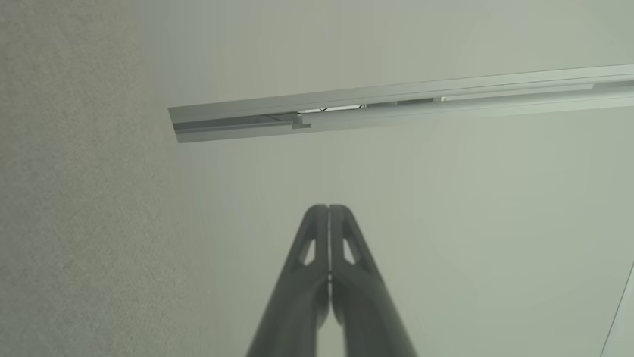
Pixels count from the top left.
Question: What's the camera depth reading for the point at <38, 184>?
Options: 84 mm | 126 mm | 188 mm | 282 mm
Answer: 188 mm

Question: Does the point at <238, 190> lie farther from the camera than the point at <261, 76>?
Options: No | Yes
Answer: Yes

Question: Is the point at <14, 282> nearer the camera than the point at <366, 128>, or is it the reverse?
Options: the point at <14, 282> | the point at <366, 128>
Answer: the point at <14, 282>

